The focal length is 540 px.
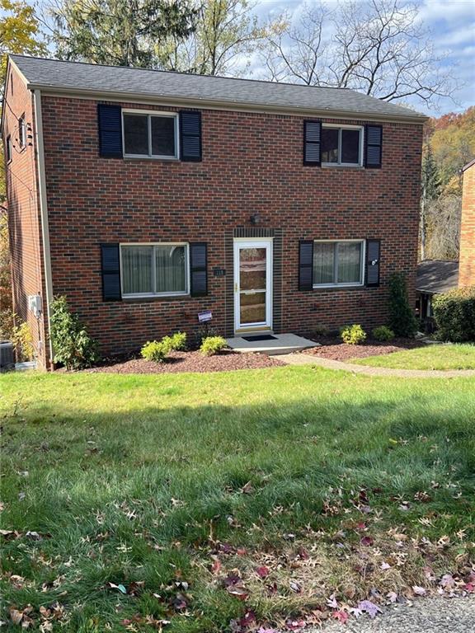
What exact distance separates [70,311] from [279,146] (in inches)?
241

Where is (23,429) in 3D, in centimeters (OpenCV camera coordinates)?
(-253, 133, 635)

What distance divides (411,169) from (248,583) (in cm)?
1315

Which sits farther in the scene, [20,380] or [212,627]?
[20,380]

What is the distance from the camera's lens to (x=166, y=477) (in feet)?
13.8

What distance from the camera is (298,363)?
35.5 ft

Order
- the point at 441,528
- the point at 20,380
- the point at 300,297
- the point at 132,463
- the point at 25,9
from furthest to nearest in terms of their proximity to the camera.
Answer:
the point at 25,9 > the point at 300,297 > the point at 20,380 > the point at 132,463 > the point at 441,528

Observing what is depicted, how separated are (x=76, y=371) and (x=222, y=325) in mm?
3560

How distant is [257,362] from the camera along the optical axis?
35.6ft

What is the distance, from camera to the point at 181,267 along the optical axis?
12.2 m

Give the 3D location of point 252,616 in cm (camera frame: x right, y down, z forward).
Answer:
(7, 148, 264)

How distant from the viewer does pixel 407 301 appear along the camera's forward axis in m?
14.1

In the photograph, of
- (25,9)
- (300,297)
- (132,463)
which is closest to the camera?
(132,463)

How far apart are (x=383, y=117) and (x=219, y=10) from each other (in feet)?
57.3

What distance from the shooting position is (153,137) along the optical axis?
11625mm

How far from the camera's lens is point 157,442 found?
553 centimetres

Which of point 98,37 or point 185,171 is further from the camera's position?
point 98,37

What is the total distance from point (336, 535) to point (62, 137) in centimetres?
985

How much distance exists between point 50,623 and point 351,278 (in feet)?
40.2

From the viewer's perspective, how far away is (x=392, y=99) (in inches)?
1127

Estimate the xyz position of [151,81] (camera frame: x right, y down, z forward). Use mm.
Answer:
(-2038, -5568, 12688)

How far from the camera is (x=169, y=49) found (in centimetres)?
2602
